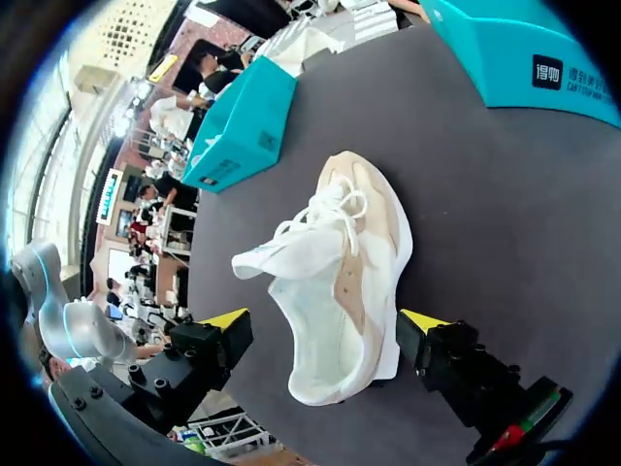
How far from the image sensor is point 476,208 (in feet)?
0.58

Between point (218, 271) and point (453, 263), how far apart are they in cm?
56.2

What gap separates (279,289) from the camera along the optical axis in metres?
0.18

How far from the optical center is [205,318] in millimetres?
570

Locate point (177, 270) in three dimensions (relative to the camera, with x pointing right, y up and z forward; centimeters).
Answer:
(-185.2, -39.5, 206.1)

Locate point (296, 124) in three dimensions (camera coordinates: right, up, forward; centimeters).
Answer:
(-6.3, 25.6, 40.6)

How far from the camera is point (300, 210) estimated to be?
347 millimetres

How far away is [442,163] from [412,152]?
0.04 metres

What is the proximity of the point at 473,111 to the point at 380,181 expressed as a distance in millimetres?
180

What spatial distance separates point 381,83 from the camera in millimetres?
279

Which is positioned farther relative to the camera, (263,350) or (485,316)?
(263,350)

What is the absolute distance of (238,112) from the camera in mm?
328

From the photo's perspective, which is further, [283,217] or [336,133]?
[283,217]

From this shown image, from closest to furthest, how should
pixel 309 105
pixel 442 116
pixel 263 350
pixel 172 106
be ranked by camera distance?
1. pixel 442 116
2. pixel 263 350
3. pixel 309 105
4. pixel 172 106

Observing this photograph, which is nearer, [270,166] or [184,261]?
[270,166]

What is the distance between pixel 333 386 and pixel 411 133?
311 mm

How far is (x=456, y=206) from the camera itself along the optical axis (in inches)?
7.60

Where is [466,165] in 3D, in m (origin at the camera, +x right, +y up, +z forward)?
(0.168, 0.087, 0.188)

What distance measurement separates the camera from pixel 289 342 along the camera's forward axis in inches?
12.39

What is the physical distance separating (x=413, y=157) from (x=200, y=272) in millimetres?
738

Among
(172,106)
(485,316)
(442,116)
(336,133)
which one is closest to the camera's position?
(485,316)

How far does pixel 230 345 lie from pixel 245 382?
0.45 m

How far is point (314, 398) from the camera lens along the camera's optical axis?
132mm
